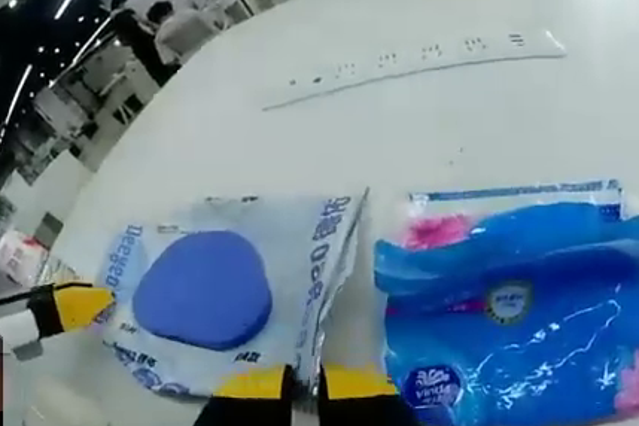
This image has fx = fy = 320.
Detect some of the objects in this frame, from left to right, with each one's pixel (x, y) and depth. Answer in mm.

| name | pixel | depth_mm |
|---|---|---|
| white office chair | [183, 37] | 2175 |
| blue sponge | [207, 289] | 171 |

